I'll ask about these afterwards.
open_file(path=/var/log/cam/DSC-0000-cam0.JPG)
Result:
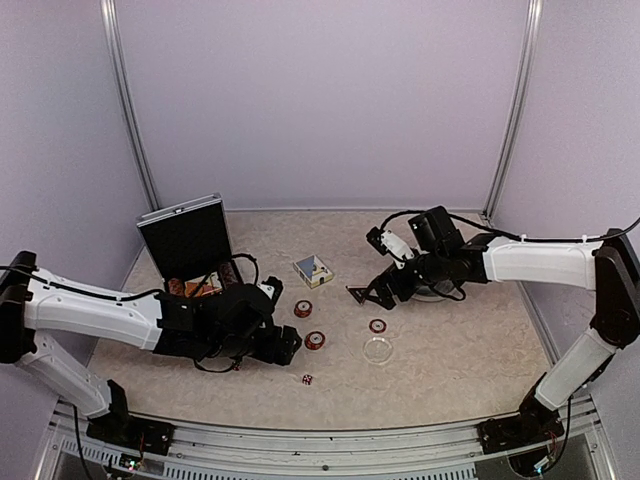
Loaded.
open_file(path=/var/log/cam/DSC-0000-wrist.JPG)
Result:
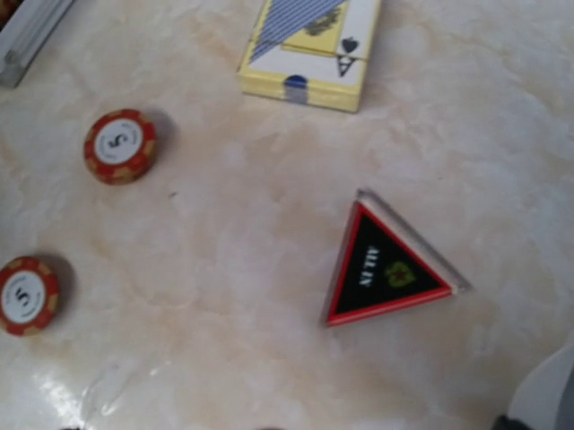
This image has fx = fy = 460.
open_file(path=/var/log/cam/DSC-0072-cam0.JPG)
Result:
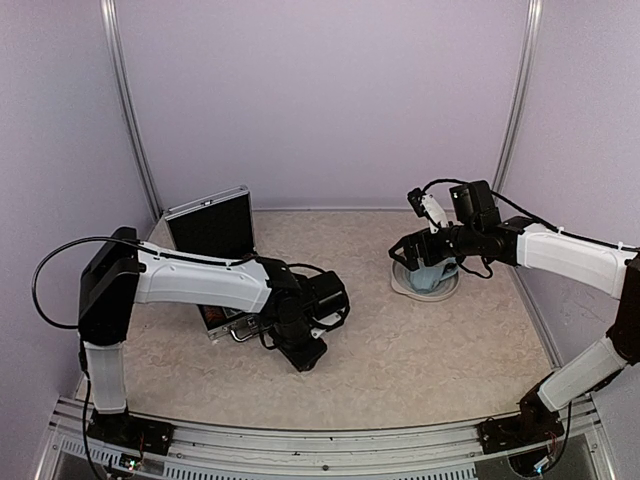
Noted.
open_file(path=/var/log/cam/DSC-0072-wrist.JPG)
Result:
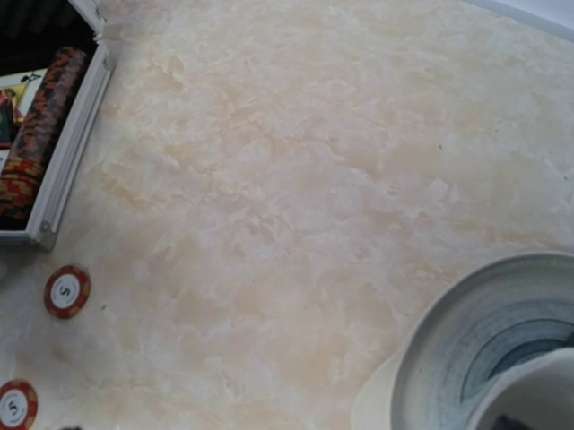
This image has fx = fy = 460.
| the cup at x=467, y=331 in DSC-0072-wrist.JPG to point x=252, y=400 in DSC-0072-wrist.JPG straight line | 5 inches |
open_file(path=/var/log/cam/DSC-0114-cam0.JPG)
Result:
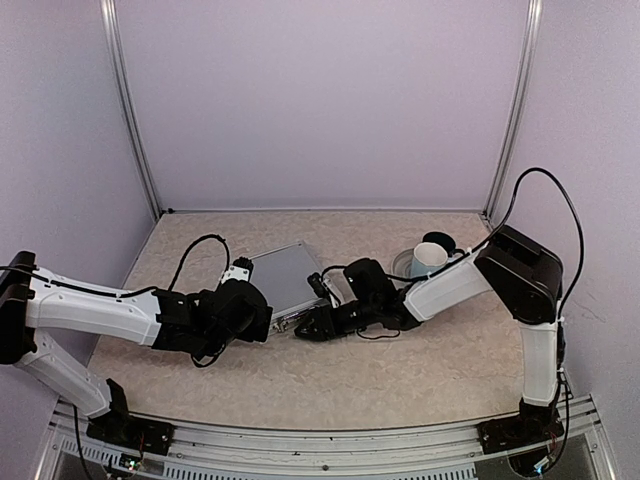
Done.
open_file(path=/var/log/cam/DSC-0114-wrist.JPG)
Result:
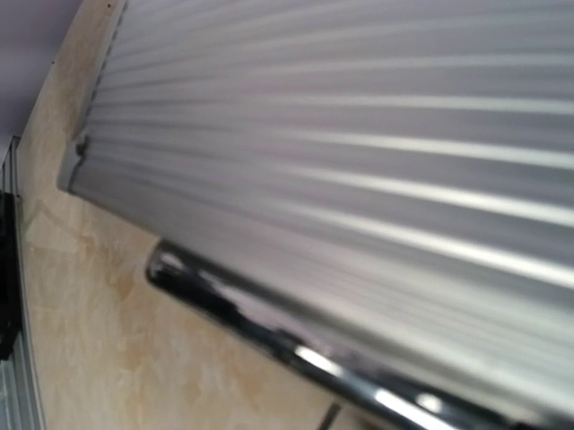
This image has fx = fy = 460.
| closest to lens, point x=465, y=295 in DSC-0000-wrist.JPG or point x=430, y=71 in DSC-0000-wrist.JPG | Point x=465, y=295 in DSC-0000-wrist.JPG |
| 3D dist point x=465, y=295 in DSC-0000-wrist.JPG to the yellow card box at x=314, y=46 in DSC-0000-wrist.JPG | 6 inches |
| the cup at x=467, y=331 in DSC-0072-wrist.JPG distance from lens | 10 inches |
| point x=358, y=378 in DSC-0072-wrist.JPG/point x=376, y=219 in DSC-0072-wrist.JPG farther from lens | Point x=376, y=219 in DSC-0072-wrist.JPG |
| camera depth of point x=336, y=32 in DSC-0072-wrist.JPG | 16 inches |
